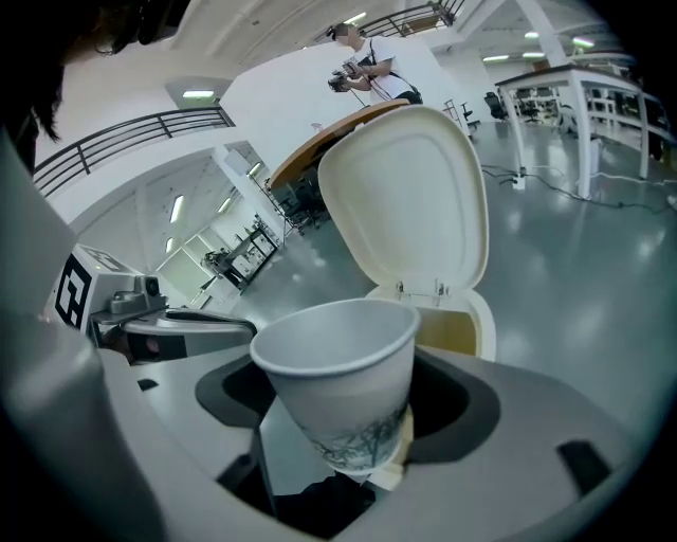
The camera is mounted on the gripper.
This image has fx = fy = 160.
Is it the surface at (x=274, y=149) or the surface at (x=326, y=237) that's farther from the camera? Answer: the surface at (x=274, y=149)
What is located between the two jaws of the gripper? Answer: A paper cup
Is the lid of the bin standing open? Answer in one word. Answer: Yes
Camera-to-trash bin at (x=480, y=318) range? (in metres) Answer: 0.16 meters
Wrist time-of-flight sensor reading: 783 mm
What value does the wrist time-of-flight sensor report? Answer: The wrist time-of-flight sensor reports 783 mm.
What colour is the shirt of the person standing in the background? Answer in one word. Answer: White
